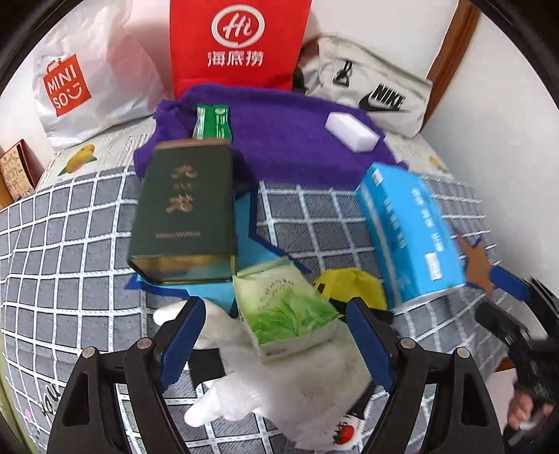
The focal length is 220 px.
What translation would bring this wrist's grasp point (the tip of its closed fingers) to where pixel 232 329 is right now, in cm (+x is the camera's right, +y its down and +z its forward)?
(-3.1, 2.7, 1.2)

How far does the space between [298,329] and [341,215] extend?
16.1 centimetres

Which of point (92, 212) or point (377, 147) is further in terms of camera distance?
point (377, 147)

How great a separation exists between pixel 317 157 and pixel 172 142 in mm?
185

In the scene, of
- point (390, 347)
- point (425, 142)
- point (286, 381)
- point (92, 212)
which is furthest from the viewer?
point (425, 142)

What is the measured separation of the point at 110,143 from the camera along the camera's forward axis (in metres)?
0.24

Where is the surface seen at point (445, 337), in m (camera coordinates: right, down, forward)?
(0.207, 0.116, 0.183)

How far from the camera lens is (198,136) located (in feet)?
0.81

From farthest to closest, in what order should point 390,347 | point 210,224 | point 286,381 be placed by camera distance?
point 210,224 → point 286,381 → point 390,347

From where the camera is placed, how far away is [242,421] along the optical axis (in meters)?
0.12

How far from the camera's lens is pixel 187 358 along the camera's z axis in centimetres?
7.8

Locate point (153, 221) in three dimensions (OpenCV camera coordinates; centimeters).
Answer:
(-8.5, -1.5, 13.0)

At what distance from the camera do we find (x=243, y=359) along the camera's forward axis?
0.385ft

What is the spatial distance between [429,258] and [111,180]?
1.148 feet

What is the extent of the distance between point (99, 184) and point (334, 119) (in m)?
0.36

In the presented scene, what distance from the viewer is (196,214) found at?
13.8 cm

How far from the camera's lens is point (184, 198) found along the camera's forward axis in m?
0.14

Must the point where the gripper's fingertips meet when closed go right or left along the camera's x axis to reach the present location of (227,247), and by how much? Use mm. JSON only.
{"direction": "left", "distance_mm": 31}

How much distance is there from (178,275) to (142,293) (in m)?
0.04

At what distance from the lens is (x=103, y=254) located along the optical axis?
165 millimetres

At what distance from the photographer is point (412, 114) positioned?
0.36m

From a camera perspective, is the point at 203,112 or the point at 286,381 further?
the point at 203,112

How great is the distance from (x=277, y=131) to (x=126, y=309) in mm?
301

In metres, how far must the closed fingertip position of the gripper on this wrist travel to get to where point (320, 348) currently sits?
0.05

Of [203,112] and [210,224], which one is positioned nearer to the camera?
[210,224]

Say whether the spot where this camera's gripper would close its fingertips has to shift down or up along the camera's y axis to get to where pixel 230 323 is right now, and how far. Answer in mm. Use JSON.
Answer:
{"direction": "down", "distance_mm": 25}

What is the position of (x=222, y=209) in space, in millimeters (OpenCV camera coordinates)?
(-37, -24, 145)
